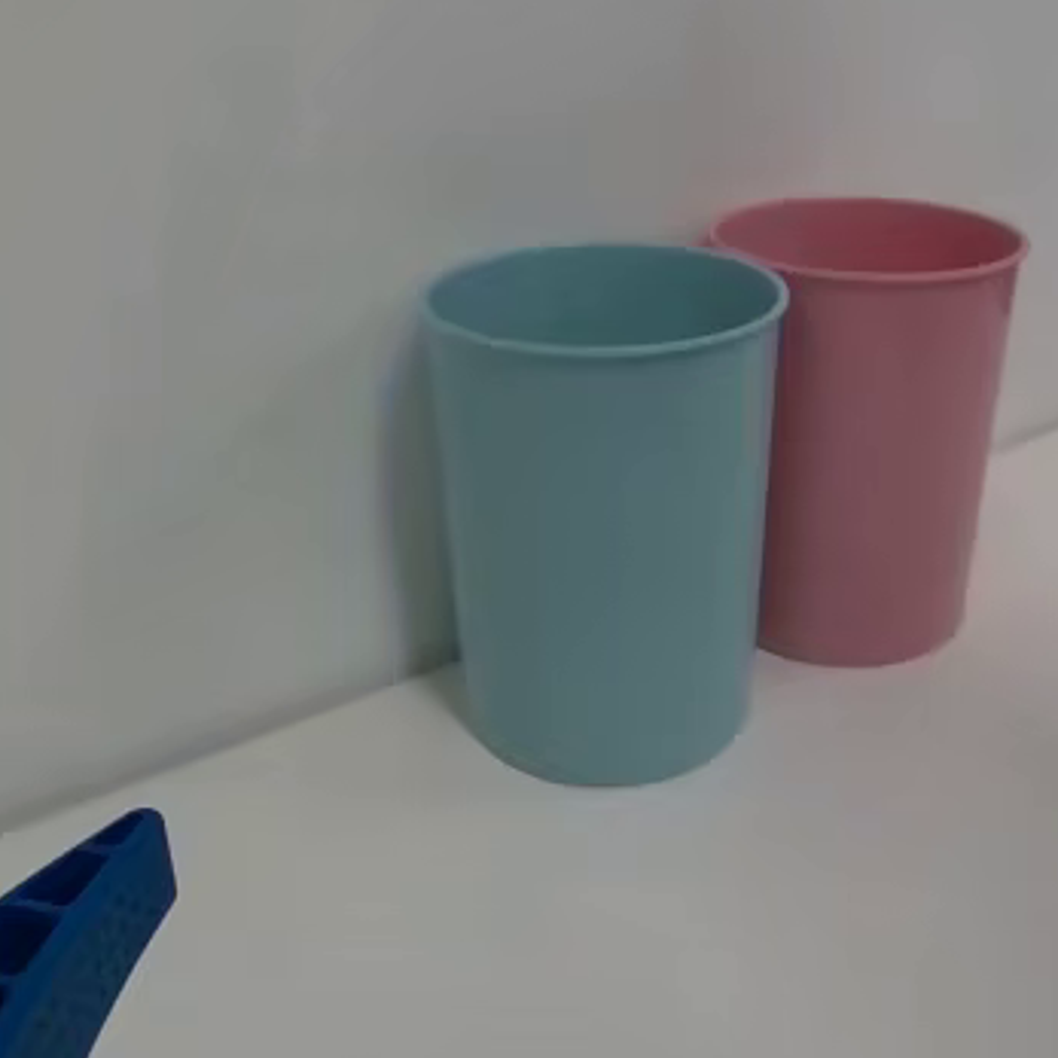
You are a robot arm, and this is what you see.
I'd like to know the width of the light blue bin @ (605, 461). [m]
0.145 m
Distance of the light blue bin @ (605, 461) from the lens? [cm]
49.7 cm
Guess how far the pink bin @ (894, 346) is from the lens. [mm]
577 mm
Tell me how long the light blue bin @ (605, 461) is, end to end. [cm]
26.7 cm
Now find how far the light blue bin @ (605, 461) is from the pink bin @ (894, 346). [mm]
170 mm
